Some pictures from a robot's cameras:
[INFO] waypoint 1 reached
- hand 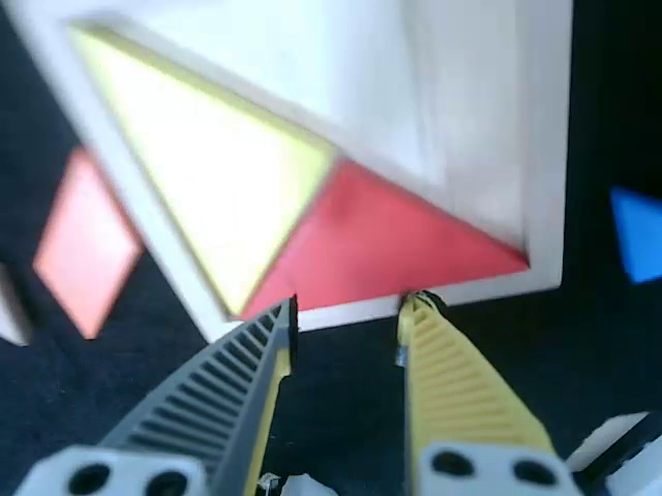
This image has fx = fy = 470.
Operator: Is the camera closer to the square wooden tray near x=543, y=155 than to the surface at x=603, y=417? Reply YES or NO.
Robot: YES
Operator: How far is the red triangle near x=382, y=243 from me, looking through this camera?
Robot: 14 cm
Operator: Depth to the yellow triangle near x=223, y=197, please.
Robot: 14 cm
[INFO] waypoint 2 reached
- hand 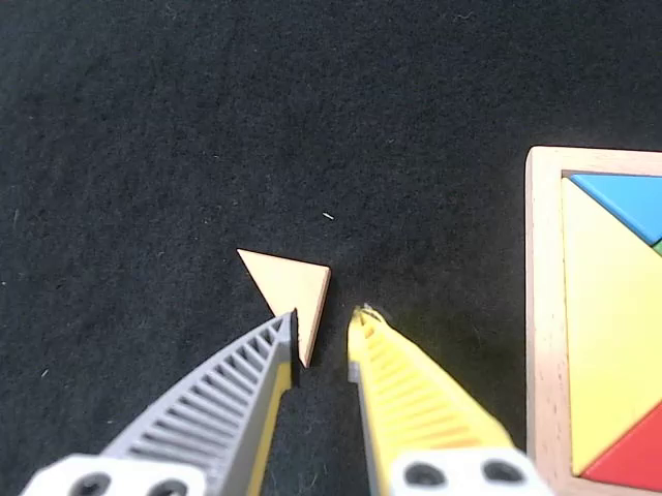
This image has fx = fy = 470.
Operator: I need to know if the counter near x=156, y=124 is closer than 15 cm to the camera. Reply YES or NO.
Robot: NO
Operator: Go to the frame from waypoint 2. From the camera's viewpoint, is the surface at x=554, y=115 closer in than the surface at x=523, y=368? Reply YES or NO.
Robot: NO
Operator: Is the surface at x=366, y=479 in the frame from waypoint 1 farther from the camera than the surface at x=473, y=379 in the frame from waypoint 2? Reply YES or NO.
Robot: YES
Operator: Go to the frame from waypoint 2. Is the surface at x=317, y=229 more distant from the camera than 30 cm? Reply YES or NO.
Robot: NO
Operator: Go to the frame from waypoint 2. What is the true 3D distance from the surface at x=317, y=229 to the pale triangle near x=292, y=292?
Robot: 3 cm
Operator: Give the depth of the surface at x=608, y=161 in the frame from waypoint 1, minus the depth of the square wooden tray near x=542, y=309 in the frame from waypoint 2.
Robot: -2 cm
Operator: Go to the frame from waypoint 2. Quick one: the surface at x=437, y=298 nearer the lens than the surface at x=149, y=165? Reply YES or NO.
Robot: YES
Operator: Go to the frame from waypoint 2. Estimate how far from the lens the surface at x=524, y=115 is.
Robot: 18 cm
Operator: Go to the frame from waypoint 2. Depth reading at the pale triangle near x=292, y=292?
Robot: 16 cm
